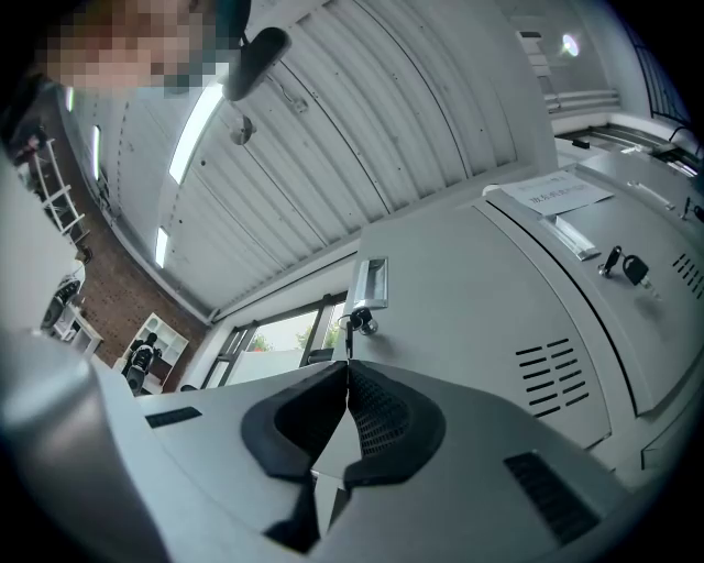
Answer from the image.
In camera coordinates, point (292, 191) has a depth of 1393 millimetres.
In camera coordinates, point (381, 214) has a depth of 1441 millimetres.
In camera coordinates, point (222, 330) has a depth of 2823 millimetres.
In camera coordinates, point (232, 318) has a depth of 2824 millimetres.
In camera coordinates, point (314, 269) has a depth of 1740 millimetres.
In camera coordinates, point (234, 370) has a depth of 1985 millimetres.
